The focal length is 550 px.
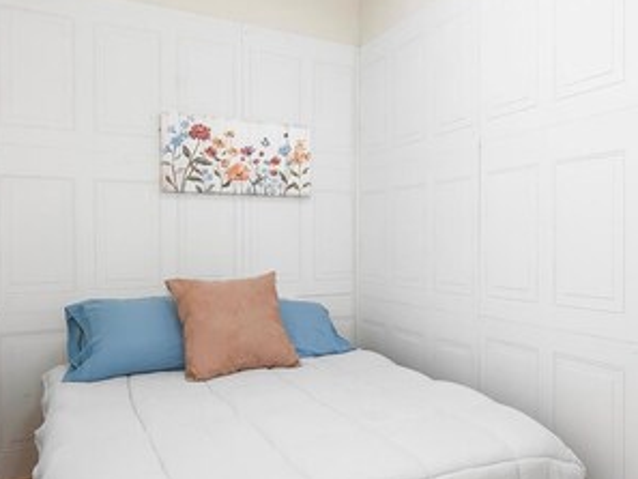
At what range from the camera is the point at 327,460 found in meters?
1.48

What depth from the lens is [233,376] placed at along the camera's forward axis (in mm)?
2425

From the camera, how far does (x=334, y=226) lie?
11.5 feet

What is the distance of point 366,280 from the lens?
3.40 meters

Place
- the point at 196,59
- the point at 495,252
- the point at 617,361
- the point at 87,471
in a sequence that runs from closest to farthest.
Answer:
the point at 87,471
the point at 617,361
the point at 495,252
the point at 196,59

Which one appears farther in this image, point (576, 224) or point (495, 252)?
point (495, 252)

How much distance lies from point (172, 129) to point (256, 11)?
0.89m

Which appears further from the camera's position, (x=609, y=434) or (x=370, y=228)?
(x=370, y=228)

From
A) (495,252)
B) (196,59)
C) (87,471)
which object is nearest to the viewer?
(87,471)

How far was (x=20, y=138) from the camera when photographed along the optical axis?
113 inches

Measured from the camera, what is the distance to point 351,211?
11.6 feet

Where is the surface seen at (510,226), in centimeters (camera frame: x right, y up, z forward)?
(83, 5, 227)

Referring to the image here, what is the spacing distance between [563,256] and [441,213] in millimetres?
808

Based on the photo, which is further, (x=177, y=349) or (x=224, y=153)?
(x=224, y=153)

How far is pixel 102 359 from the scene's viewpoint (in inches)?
95.9

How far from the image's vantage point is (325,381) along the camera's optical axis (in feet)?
7.53

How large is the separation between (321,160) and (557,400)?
204 cm

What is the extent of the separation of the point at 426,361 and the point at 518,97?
137 centimetres

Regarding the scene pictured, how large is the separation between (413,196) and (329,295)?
89cm

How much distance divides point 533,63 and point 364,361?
1.53m

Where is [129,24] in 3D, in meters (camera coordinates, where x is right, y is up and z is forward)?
(-0.96, 1.11, 3.08)

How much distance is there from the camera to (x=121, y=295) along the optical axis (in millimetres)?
3030

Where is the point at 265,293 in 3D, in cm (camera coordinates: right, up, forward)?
(-24, -27, 276)
